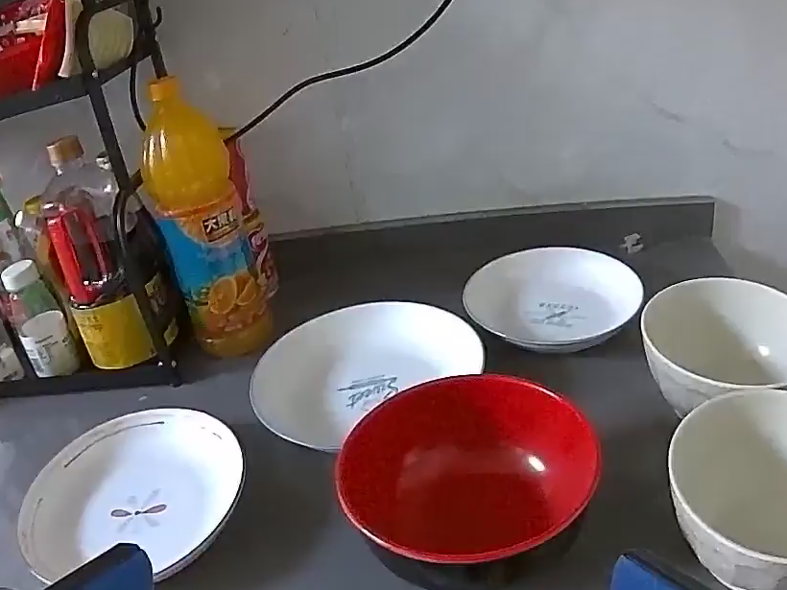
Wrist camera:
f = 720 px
is the white bowl @ <778, 480> down or up from the orange juice bottle in the photo? one word answer -> down
Check this for me: is the orange juice bottle narrower than 2 inches? -> no
Consider the white bowl @ <778, 480>. Is the orange juice bottle to its right or its left in the image? -> left
